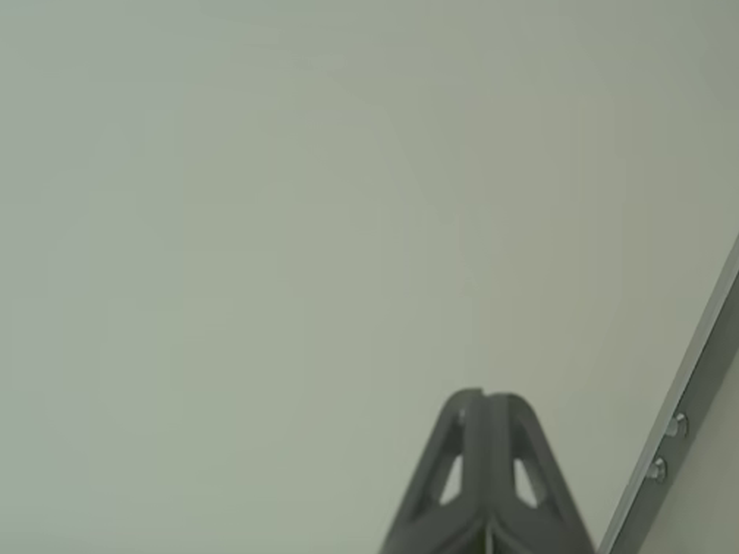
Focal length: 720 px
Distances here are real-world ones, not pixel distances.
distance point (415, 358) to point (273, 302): 18.0 centimeters.
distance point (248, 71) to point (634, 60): 37.4 centimeters.
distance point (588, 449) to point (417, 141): 47.9 centimeters.
